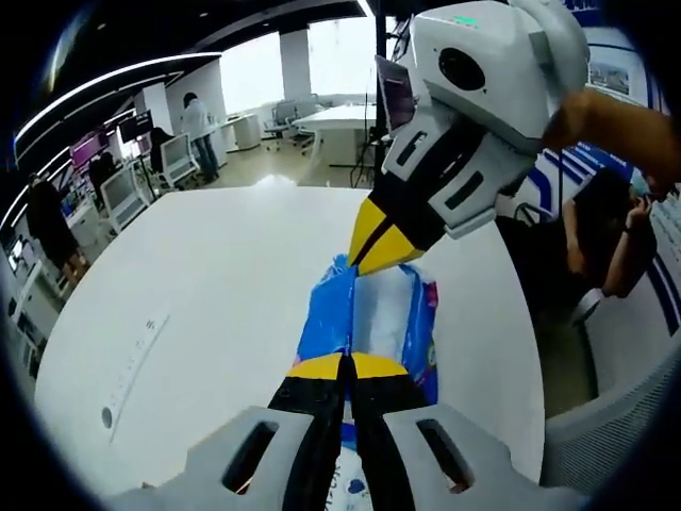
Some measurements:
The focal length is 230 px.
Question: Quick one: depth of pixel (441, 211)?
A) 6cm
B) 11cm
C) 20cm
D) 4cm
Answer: B)

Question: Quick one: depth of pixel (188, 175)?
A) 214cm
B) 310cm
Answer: A)

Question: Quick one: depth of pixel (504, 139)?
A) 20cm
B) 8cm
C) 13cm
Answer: B)

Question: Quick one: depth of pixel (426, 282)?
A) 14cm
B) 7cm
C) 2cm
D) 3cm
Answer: A)

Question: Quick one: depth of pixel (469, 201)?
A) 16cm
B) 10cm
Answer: B)

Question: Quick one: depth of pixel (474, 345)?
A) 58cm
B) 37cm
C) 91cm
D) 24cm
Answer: D)

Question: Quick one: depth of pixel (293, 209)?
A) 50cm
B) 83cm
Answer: A)

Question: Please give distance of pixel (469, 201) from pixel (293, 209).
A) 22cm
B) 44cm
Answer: B)

